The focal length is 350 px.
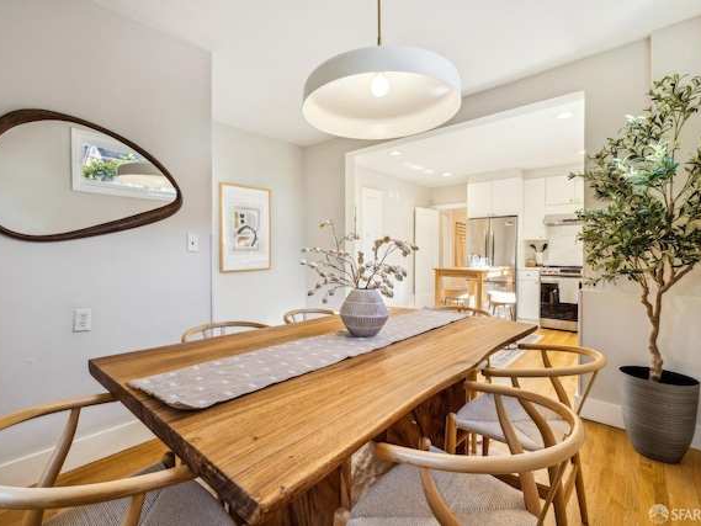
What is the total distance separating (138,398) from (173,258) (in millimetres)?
1457

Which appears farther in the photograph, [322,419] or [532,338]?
[532,338]

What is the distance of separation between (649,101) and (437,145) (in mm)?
2308

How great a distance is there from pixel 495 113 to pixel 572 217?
311cm

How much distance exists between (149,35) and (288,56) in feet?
2.77

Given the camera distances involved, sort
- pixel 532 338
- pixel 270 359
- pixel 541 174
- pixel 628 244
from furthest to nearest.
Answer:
pixel 541 174
pixel 532 338
pixel 628 244
pixel 270 359

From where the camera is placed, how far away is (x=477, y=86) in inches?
110

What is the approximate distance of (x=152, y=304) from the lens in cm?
209

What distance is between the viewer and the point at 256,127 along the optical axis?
356cm

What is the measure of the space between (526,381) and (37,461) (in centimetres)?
339

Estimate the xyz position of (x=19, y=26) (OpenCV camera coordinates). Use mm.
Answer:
(-1588, -1132, 1608)

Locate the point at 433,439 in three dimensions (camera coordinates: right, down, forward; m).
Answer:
(0.39, 0.84, 1.68)

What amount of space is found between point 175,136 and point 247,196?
4.67 ft

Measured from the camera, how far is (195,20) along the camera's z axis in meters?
1.99

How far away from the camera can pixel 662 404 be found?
6.22 ft

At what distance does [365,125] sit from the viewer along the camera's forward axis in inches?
60.7

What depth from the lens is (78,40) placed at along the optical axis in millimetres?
1779

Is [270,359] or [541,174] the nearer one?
[270,359]

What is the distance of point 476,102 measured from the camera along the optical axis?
292cm

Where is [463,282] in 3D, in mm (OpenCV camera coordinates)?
(2140, 375, 6701)

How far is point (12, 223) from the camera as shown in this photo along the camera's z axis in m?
1.60

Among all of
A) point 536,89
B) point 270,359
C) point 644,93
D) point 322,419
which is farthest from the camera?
point 536,89

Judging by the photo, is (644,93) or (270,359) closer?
(270,359)
